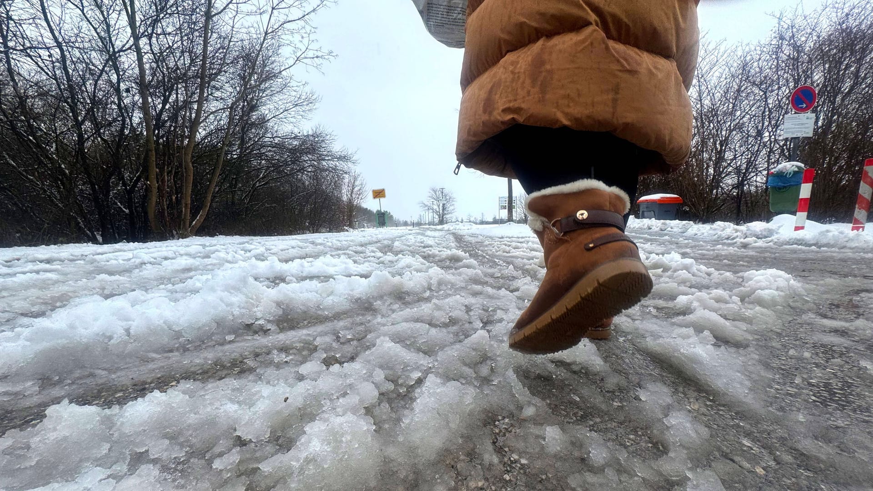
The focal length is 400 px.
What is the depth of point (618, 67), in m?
0.643
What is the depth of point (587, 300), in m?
0.566
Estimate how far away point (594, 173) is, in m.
0.691
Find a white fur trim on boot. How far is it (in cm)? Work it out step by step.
Pixel: (571, 189)
Endpoints: (524, 209), (622, 189)
Apparent size = sqrt((622 - 524)^2 + (209 - 189)^2) = 100 px
True size ≈ 16.8 cm
Depth = focal length * true size / apparent size = 400 * 16.8 / 100 = 67.2 cm
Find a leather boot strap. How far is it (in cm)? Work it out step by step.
Pixel: (588, 221)
Endpoints: (551, 225), (622, 217)
Apparent size = sqrt((622 - 551)^2 + (225 - 217)^2) = 71 px
True size ≈ 11.8 cm
Depth = focal length * true size / apparent size = 400 * 11.8 / 71 = 66.5 cm
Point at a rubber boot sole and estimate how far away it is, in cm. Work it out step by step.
Pixel: (586, 308)
Endpoints: (516, 349), (645, 268)
Apparent size = sqrt((645 - 516)^2 + (349 - 268)^2) = 152 px
True size ≈ 22.1 cm
Depth = focal length * true size / apparent size = 400 * 22.1 / 152 = 58.2 cm
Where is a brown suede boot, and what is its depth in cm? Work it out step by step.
Pixel: (579, 265)
Endpoints: (558, 350), (600, 182)
Apparent size = sqrt((600 - 558)^2 + (350 - 182)^2) = 173 px
True size ≈ 26.8 cm
Depth = focal length * true size / apparent size = 400 * 26.8 / 173 = 62.0 cm
